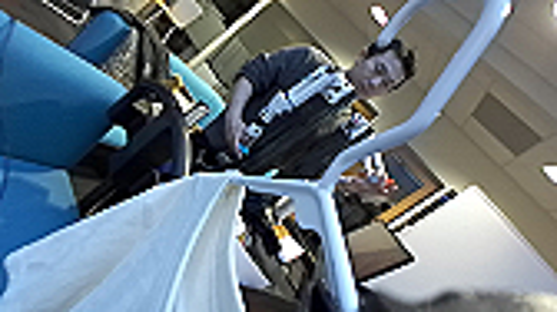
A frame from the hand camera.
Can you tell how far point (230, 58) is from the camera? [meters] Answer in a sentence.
The depth is 4.48 m.
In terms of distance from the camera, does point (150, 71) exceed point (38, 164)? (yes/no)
yes
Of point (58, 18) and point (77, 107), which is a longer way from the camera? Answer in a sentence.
That would be point (58, 18).
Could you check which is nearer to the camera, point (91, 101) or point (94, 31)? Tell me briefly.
Point (91, 101), by the look of it.
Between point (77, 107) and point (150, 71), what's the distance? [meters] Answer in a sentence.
I'd say 0.86 m.
